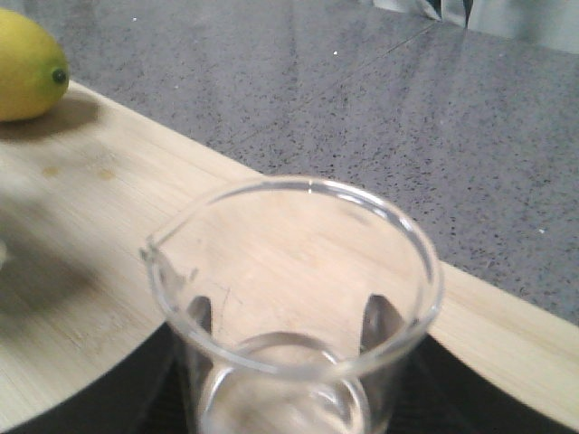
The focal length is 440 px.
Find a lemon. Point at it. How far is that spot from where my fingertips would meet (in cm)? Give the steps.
Where the fingertips would meet: at (295, 327), depth ≈ 11.7 cm
Lemon: at (33, 59), depth ≈ 23.5 cm
Forward = object depth - fingertip depth = 23.5 - 11.7 = 11.8 cm
Right of the fingertips ≈ -13.8 cm
Down from the fingertips ≈ -11.0 cm
Total distance = sqrt(forward^2 + right^2 + down^2) = sqrt(11.8^2 + (-13.8)^2 + (-11.0)^2) = 21.2 cm
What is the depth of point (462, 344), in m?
0.155
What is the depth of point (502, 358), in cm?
15.0
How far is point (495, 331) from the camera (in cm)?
15.9
